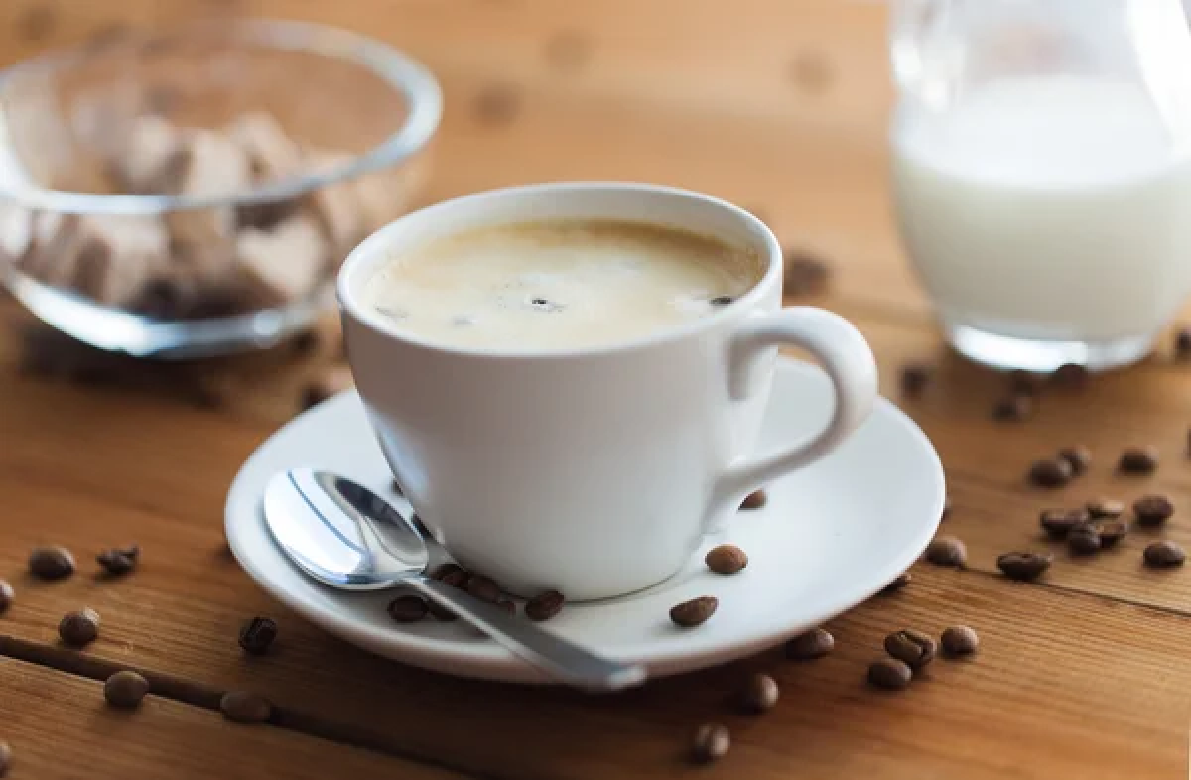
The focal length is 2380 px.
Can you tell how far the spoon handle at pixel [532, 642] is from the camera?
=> The camera is 45.8 centimetres from the spoon handle at pixel [532, 642].
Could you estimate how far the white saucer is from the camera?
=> About 48.5 centimetres from the camera.
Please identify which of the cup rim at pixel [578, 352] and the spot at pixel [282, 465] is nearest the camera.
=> The nearer one is the cup rim at pixel [578, 352].
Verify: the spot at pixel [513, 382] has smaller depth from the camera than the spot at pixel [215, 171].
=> yes
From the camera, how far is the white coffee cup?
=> Its depth is about 46.4 centimetres.
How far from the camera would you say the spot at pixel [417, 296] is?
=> Depth: 50.7 centimetres.
